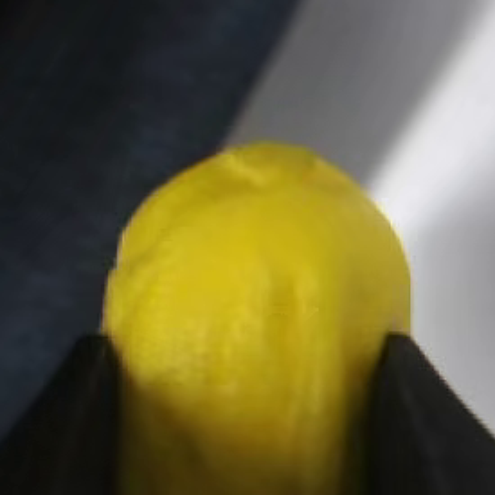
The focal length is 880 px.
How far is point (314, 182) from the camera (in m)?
0.122
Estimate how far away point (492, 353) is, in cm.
21.0
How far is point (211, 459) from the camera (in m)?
0.101
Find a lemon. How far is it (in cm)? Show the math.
Position in the image: (258, 290)
Edges: (125, 375), (362, 416)
Size in the image = sqrt((362 - 125)^2 + (416 - 375)^2) = 241 px
Real size ≈ 2.8 cm
Distance from the camera = focal length * real size / size in the image = 880 * 2.8 / 241 = 10.2 cm
